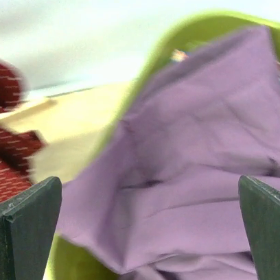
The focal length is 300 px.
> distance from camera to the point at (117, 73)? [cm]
roughly 57.2 cm
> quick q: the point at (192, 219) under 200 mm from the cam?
no
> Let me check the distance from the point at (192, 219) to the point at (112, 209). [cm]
roughly 7.7 cm
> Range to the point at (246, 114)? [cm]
roughly 30.5 cm
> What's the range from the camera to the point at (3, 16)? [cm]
roughly 44.5 cm
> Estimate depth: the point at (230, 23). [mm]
roughly 343 mm
